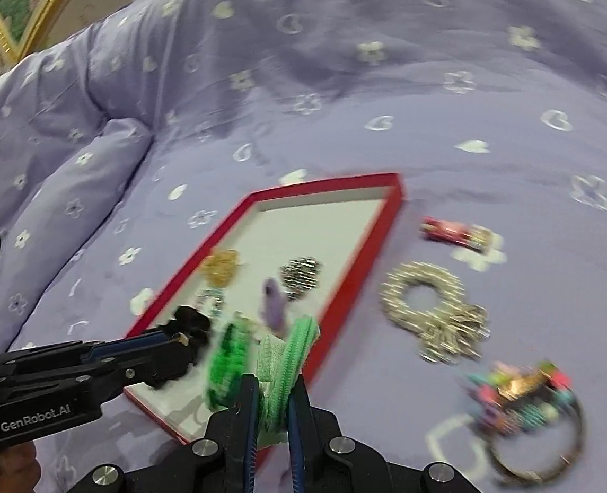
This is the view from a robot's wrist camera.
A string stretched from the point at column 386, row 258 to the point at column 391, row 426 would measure 14.2 cm.
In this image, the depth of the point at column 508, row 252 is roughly 21.8 cm.
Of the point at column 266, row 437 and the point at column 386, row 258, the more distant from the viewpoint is the point at column 386, row 258.
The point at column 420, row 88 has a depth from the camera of 42.2 cm.
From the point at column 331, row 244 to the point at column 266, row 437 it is 22.3 cm.
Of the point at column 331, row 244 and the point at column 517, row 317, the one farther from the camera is the point at column 331, row 244.
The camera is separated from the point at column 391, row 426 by 15.7 cm.
